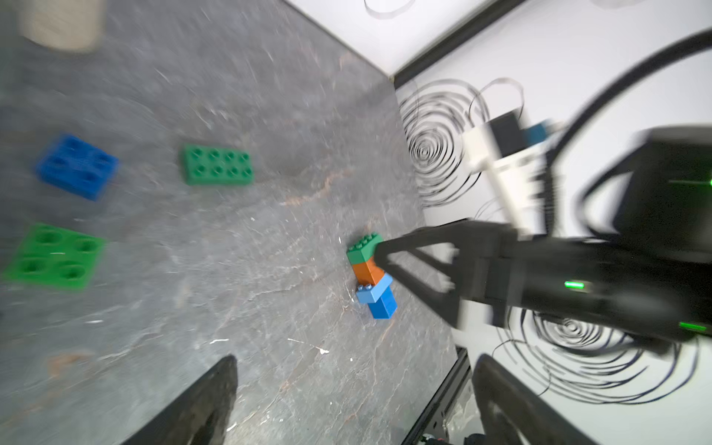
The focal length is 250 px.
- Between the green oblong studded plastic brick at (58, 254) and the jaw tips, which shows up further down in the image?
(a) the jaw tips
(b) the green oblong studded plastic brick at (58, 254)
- (a)
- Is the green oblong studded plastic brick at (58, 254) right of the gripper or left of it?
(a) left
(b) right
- (a)
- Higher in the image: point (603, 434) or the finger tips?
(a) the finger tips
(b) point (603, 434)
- (a)
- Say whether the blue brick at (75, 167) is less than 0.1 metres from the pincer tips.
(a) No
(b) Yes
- (a)
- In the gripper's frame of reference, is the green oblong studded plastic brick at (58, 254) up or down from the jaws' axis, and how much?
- 0.005 metres up
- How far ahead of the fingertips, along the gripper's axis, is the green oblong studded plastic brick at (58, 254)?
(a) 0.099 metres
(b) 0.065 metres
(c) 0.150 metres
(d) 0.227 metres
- (b)
